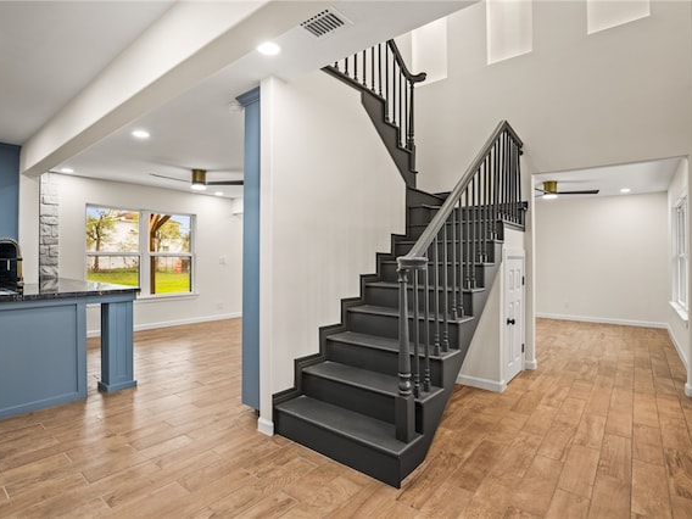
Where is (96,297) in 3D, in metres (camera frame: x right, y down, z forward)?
(-2.30, 0.35, 3.49)

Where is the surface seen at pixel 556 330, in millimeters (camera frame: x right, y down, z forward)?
(3670, 1249, 6848)

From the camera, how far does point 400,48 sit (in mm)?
5511

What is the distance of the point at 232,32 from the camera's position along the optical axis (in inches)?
73.7

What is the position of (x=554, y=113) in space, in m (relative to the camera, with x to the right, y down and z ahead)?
(2.36, -1.65, 4.43)

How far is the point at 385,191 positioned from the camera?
13.3ft

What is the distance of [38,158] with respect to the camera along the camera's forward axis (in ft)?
13.5

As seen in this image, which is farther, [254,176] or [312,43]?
[254,176]

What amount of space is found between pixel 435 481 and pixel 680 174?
530 cm

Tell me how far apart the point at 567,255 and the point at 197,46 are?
26.4 ft

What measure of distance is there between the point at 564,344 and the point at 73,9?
6.61 m

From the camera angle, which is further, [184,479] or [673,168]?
[673,168]

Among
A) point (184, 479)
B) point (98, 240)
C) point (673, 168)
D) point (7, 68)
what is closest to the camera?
point (184, 479)

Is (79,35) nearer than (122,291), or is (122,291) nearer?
(79,35)

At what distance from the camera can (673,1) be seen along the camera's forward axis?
3.83 meters

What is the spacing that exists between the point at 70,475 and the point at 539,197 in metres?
7.76

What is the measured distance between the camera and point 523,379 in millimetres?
4120

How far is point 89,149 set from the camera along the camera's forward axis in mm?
4258

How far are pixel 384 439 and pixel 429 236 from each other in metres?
1.23

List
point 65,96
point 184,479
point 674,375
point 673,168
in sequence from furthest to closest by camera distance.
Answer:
point 673,168 → point 674,375 → point 65,96 → point 184,479

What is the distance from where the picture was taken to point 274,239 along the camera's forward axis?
9.03ft

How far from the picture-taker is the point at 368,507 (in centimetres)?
194

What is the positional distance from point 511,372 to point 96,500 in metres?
3.63
